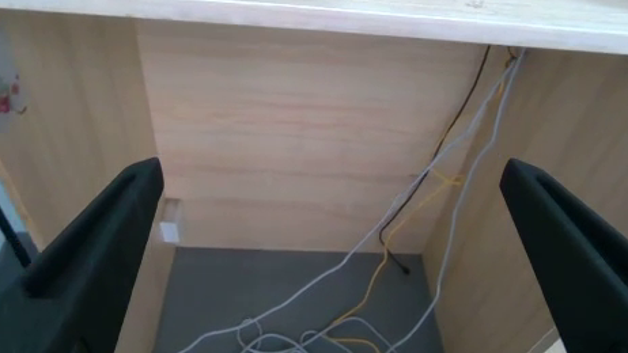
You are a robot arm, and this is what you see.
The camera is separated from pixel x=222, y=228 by 1.249 meters.
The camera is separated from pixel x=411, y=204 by 1.209 meters.
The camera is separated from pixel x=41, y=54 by 0.496 meters.
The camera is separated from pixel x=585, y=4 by 0.394 meters.
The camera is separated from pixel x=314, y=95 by 0.959 meters.
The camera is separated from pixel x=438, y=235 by 1.244 meters.
